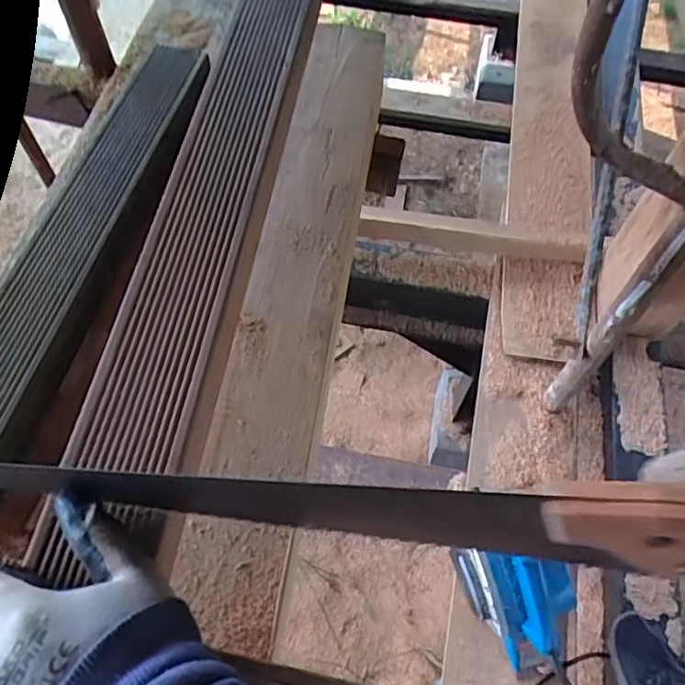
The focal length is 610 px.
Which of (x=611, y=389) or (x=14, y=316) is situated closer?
(x=14, y=316)

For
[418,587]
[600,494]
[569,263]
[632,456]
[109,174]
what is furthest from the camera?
[418,587]

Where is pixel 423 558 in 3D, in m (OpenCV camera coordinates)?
(0.252, 0.672, 1.880)

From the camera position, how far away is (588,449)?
51.29 inches

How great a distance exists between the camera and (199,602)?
0.408 m

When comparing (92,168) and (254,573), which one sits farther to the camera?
(92,168)

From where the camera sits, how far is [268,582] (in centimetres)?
41.7

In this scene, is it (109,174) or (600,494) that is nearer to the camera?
(600,494)

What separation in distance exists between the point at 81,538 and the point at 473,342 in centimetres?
128.0

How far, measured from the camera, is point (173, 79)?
743 mm

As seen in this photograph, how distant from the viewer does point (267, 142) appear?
1.694 ft

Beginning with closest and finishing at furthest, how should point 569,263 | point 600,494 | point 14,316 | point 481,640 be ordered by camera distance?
point 600,494 < point 14,316 < point 481,640 < point 569,263

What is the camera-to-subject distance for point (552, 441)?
1.101 meters

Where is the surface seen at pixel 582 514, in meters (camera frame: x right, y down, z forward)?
(0.099, 0.071, 0.250)

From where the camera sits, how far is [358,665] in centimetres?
174.1

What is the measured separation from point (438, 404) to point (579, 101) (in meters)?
1.548

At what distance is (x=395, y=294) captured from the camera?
55.28 inches

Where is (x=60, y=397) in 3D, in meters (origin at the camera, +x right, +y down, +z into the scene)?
(-0.254, 0.049, 0.545)

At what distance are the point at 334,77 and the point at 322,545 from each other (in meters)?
1.507

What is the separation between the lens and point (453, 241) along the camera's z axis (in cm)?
132.1

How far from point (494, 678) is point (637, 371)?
2.074 feet

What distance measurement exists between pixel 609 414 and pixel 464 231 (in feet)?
1.552

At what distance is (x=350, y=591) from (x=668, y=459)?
175.4 centimetres
